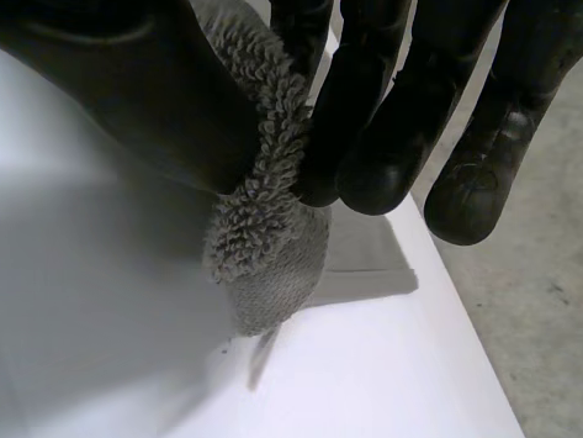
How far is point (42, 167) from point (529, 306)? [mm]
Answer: Around 543 mm.
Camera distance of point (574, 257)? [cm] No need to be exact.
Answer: The depth is 53 cm.
